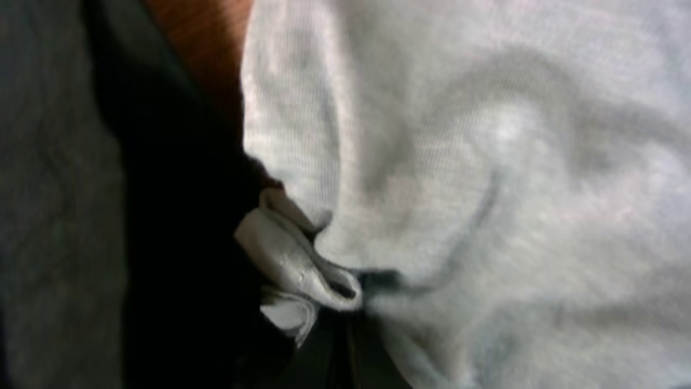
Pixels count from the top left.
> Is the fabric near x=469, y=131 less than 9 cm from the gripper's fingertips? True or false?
True
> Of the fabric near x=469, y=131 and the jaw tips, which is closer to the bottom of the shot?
The jaw tips
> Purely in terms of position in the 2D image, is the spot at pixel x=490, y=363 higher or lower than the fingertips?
Lower
